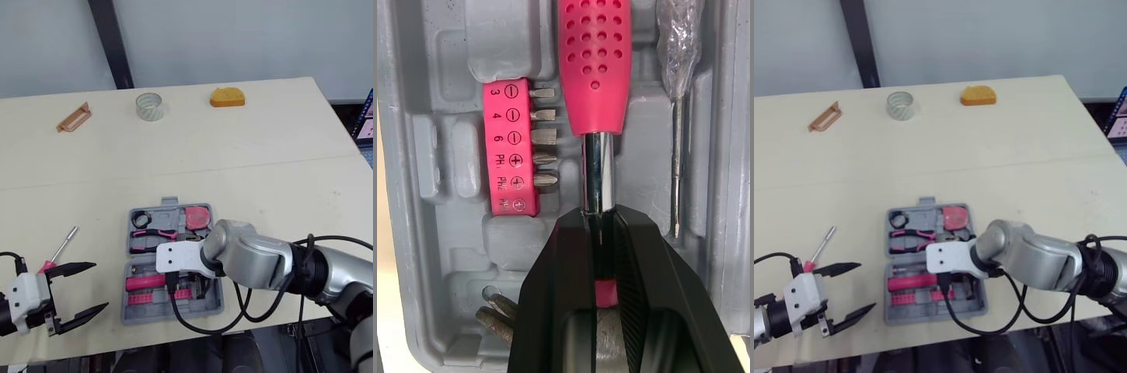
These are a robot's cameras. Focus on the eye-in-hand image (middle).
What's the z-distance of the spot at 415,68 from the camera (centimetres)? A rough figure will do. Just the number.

11

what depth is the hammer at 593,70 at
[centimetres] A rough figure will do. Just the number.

9

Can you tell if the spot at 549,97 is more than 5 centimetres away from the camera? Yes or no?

Yes.

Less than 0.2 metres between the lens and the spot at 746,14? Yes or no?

Yes.

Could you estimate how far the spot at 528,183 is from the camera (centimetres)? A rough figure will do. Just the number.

11

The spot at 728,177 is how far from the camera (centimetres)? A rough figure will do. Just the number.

10

